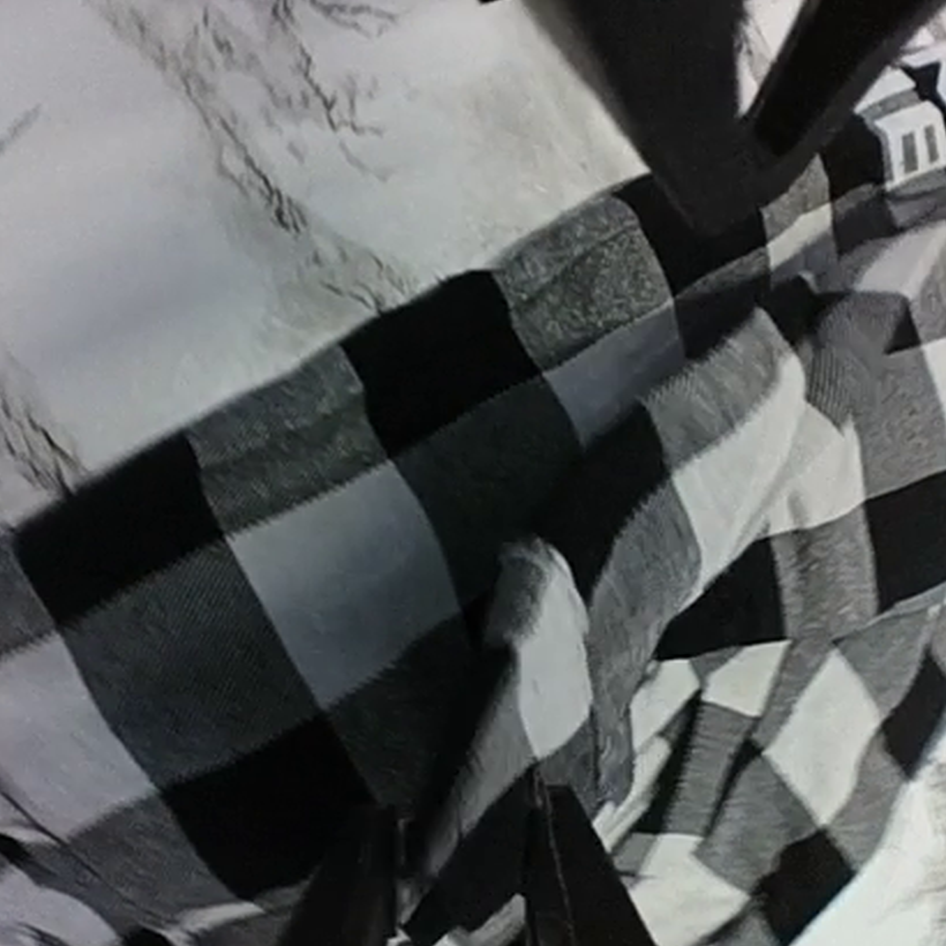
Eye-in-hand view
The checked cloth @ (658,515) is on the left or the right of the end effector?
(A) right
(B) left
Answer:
A
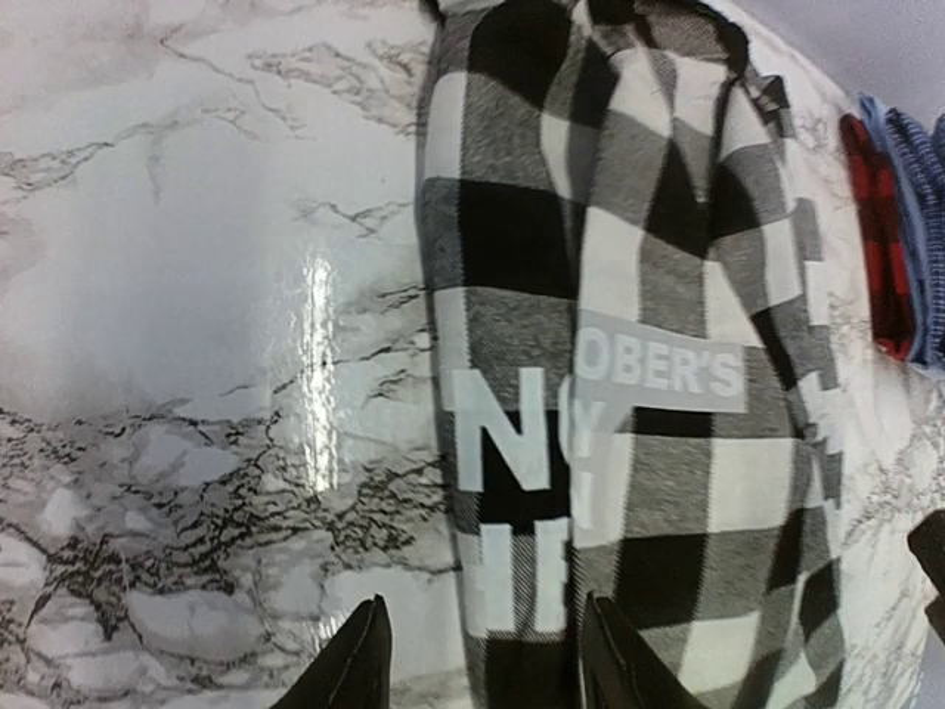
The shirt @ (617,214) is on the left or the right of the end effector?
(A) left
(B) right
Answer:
B
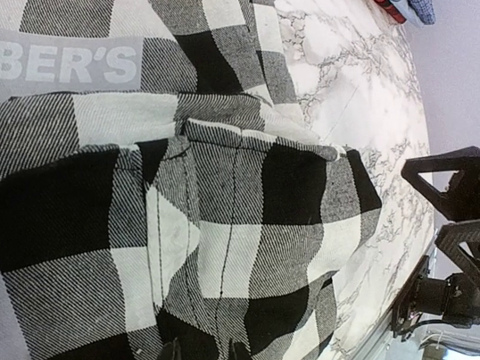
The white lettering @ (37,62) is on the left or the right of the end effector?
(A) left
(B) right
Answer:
A
